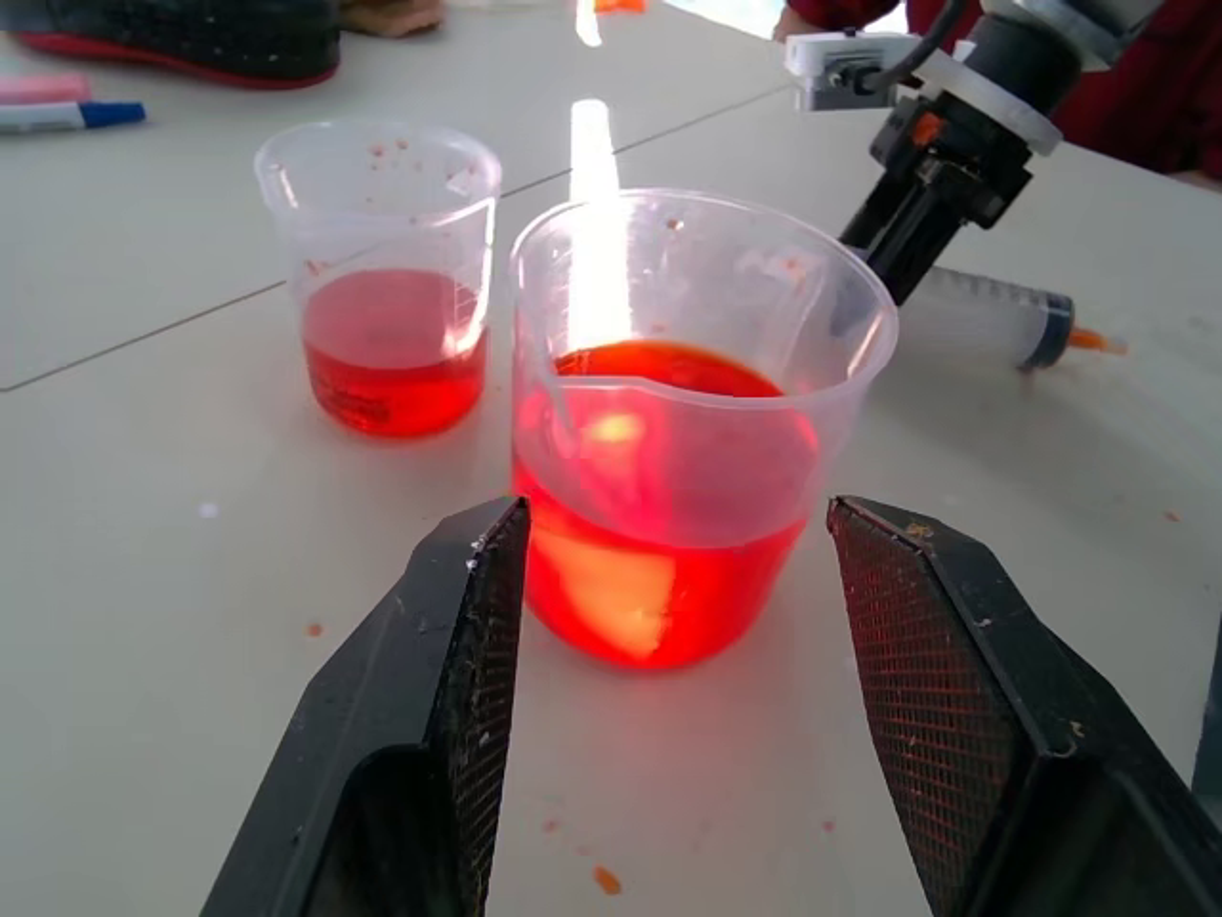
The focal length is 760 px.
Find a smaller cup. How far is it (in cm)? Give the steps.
Position in the image: (396, 333)
Opposite edges: (379, 121), (379, 434)
Span in the image = 434 - 121 = 313 px
Physical span ≈ 10.9 cm
Distance = focal length * physical span / span in the image = 760 * 10.9 / 313 = 26.5 cm
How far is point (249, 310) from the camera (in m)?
0.318
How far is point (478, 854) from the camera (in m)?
0.071
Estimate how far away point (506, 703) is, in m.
0.082
